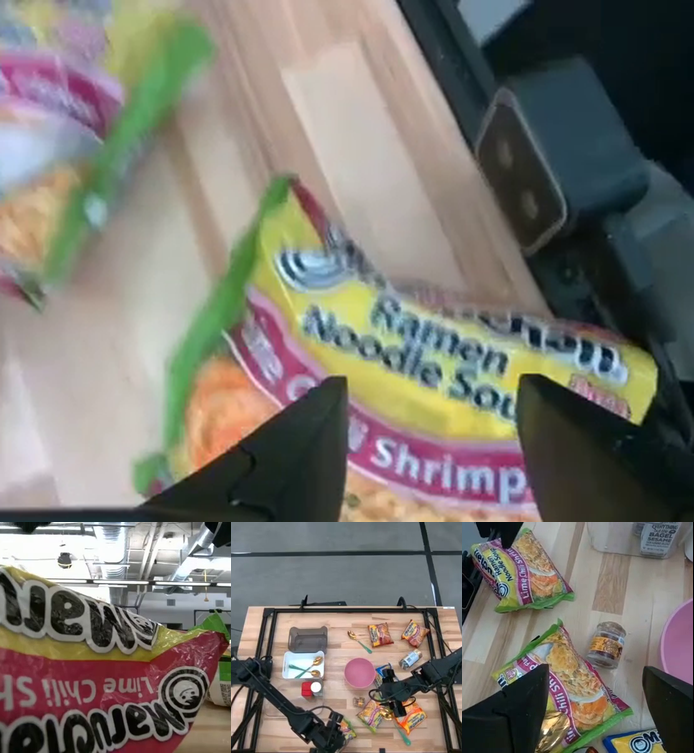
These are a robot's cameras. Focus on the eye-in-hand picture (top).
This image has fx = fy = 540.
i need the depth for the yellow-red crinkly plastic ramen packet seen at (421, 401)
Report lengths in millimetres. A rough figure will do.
I'd estimate 143mm.
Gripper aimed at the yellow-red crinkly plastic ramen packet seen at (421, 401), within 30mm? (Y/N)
Y
